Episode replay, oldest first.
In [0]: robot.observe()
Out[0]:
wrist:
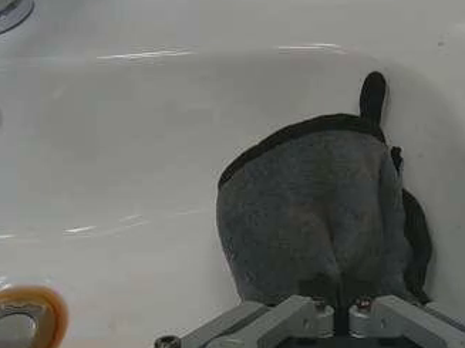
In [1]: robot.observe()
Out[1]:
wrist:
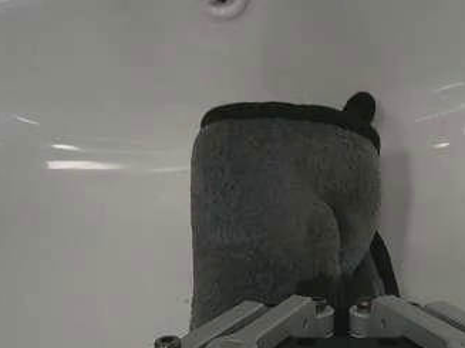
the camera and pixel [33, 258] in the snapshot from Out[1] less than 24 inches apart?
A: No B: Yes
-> B
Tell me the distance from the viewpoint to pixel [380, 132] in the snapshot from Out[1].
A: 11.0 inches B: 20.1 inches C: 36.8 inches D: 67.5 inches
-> A
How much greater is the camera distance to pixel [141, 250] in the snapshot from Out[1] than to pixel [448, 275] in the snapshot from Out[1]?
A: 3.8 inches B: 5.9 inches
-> A
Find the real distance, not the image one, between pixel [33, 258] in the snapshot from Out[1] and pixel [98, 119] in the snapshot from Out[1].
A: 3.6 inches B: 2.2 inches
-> A
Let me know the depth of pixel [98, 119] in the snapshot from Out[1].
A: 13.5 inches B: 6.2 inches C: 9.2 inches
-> A
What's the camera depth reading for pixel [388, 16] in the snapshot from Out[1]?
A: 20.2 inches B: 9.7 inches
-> B
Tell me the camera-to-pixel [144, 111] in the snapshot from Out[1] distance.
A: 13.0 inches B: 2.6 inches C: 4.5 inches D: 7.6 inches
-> A
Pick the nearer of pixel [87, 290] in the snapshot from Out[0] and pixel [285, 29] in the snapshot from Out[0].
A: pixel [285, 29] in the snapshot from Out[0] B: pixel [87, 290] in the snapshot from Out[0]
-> A
